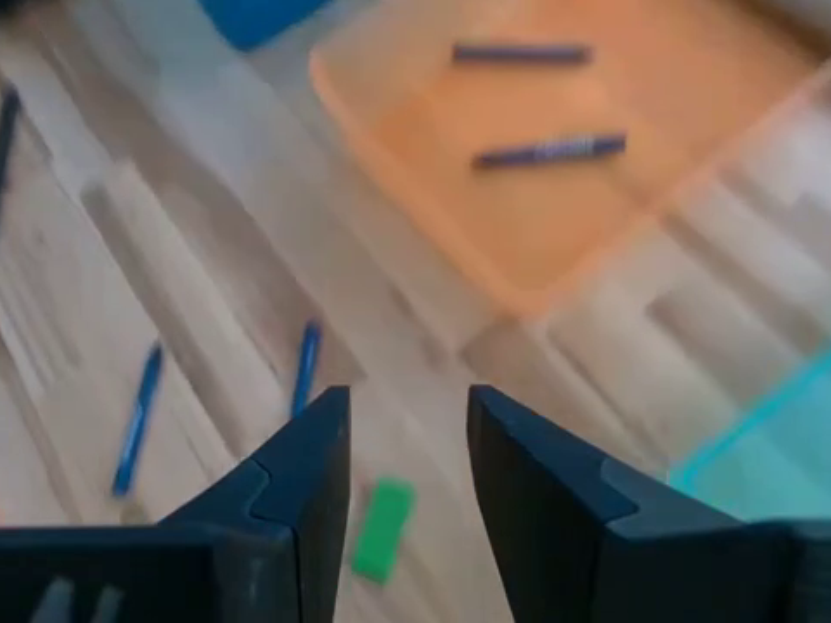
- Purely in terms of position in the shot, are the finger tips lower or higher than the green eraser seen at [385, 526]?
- The finger tips are higher in the shot.
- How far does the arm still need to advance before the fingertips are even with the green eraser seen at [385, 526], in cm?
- It's 13.1 centimeters.
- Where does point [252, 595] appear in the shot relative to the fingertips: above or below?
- Point [252, 595] appears below the fingertips in the shot.
